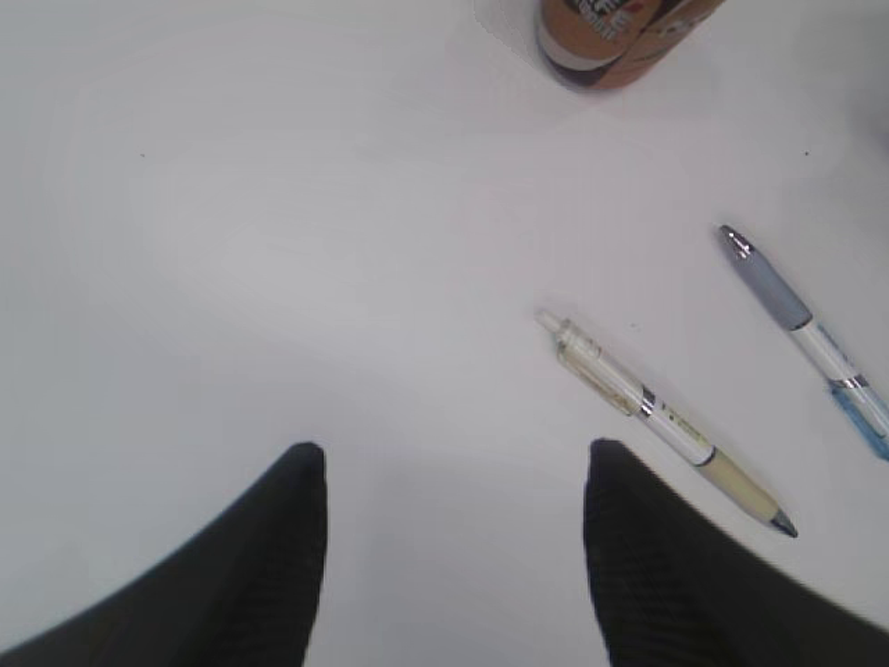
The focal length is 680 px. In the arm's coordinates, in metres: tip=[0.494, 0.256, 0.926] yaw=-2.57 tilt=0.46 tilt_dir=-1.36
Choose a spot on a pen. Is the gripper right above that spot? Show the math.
Pen: at (578, 350)
Where the gripper would land: (385, 412)
Offset right in the picture ~ 0.079 m
Offset up in the picture ~ 0.025 m
Picture right, in the arm's axes = (cos(yaw), sin(yaw)) = (cos(-2.57), sin(-2.57)) = (-0.841, -0.541)
Picture up, in the arm's axes = (-sin(yaw), cos(yaw)) = (0.541, -0.841)
Move = offset right * picture right + offset up * picture up = 0.079 * (-0.841, -0.541) + 0.025 * (0.541, -0.841) = (-0.053, -0.064) m
Goal = tip + move = (0.494, 0.256) + (-0.053, -0.064) = (0.441, 0.192) m
Length of the move = sqrt((-0.053)**2 + (-0.064)**2) = 0.083 m
Lined up (within 0.02 m)? 0.083 >= 0.02, so no
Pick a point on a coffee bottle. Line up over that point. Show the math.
Coffee bottle: at (600, 42)
Where the gripper would land: (385, 412)
Offset right in the picture ~ 0.075 m
Offset up in the picture ~ 0.139 m
Picture right, in the arm's axes = (cos(yaw), sin(yaw)) = (cos(-2.57), sin(-2.57)) = (-0.841, -0.541)
Picture up, in the arm's axes = (-sin(yaw), cos(yaw)) = (0.541, -0.841)
Move = offset right * picture right + offset up * picture up = 0.075 * (-0.841, -0.541) + 0.139 * (0.541, -0.841) = (0.012, -0.157) m
Goal = tip + move = (0.494, 0.256) + (0.012, -0.157) = (0.506, 0.099) m
Length of the move = sqrt(0.012**2 + (-0.157)**2) = 0.157 m
Lined up before the move (within 0.02 m)? 0.157 >= 0.02, so no
